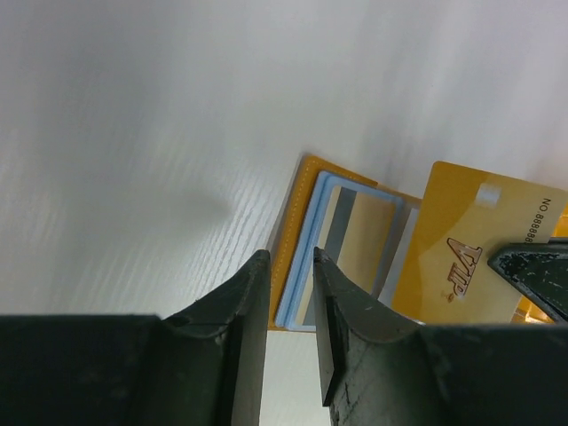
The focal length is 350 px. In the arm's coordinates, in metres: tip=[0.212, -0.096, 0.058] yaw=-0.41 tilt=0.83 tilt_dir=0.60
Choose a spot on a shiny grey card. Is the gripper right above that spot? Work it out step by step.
Shiny grey card: at (355, 235)
Where the gripper would land: (247, 234)
Offset right in the image: about 0.069 m
Offset up in the image: about -0.008 m
Image right, in the arm's axes = (cos(yaw), sin(yaw)) = (cos(-0.41), sin(-0.41)) = (0.917, -0.399)
Image up, in the arm's axes = (-sin(yaw), cos(yaw)) = (0.399, 0.917)
Move = offset right * image right + offset up * image up = 0.069 * (0.917, -0.399) + (-0.008) * (0.399, 0.917) = (0.060, -0.035) m
New position = tip + move = (0.212, -0.096) + (0.060, -0.035) = (0.272, -0.131) m
Distance to move = sqrt(0.060^2 + (-0.035)^2) = 0.069 m
Lined up (within 0.02 m)? 0.069 >= 0.02, so no
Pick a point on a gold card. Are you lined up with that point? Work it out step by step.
Gold card: at (457, 256)
Where the gripper would land: (247, 234)
Offset right in the image: about 0.079 m
Offset up in the image: about -0.006 m
Image right, in the arm's axes = (cos(yaw), sin(yaw)) = (cos(-0.41), sin(-0.41)) = (0.917, -0.399)
Image up, in the arm's axes = (-sin(yaw), cos(yaw)) = (0.399, 0.917)
Move = offset right * image right + offset up * image up = 0.079 * (0.917, -0.399) + (-0.006) * (0.399, 0.917) = (0.070, -0.037) m
New position = tip + move = (0.212, -0.096) + (0.070, -0.037) = (0.282, -0.133) m
Distance to move = sqrt(0.070^2 + (-0.037)^2) = 0.079 m
Lined up (within 0.02 m)? 0.079 >= 0.02, so no
